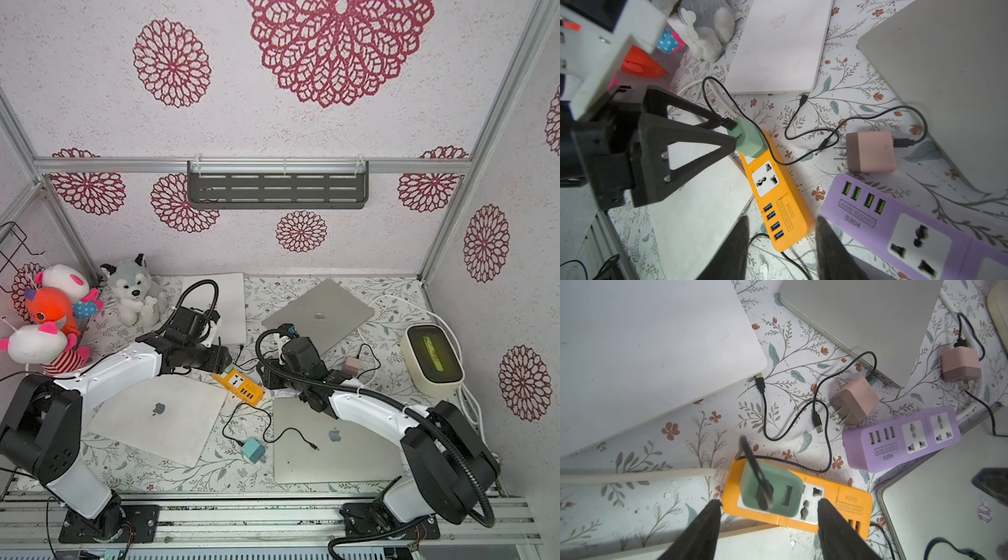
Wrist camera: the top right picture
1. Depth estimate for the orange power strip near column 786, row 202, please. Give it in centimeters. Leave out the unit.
19
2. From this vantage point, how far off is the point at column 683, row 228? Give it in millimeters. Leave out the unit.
278
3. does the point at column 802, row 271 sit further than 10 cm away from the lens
Yes
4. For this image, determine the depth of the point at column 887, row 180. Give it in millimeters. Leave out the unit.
174
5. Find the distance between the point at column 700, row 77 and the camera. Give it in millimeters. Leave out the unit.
438
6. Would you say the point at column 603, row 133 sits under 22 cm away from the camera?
Yes
